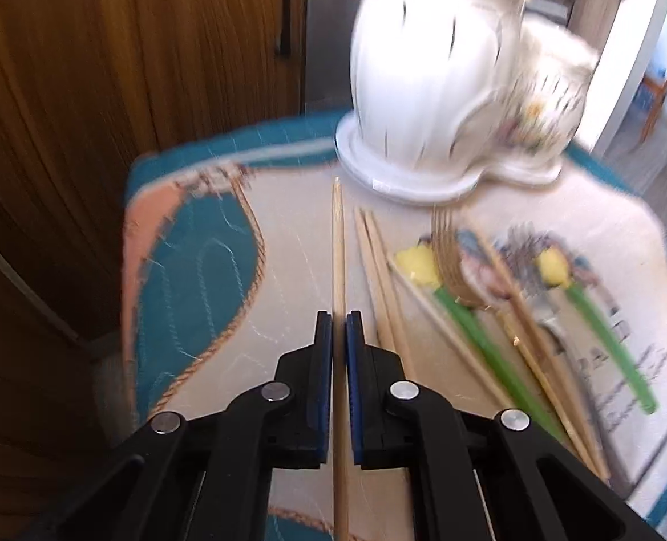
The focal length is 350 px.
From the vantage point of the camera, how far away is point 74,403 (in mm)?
413

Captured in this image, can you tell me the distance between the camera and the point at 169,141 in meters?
0.362

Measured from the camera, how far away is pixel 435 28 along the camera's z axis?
0.122 meters

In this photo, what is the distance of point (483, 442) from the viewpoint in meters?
0.069

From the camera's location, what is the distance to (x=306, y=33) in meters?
0.340

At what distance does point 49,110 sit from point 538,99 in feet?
1.398

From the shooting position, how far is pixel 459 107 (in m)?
0.149

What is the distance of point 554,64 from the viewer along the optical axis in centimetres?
14.9

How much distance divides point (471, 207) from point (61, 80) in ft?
1.281

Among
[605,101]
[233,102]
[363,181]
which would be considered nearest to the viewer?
[363,181]

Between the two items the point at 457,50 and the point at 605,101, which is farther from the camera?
the point at 605,101

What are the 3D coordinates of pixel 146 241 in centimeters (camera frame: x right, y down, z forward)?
(-11.7, -1.6, 19.7)

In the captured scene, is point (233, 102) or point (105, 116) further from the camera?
point (233, 102)

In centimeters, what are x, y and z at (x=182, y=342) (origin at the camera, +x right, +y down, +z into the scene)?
(-7.4, 3.7, 16.0)

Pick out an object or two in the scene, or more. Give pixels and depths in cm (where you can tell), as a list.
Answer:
- wooden chopstick [338,240]
- white double ceramic holder [431,92]: 14.5 cm
- gold fork [451,257]: 20.4 cm
- silver fork [539,304]: 18.9 cm

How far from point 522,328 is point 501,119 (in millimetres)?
119

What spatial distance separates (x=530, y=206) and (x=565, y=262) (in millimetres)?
53

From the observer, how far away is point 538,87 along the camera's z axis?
0.527 feet
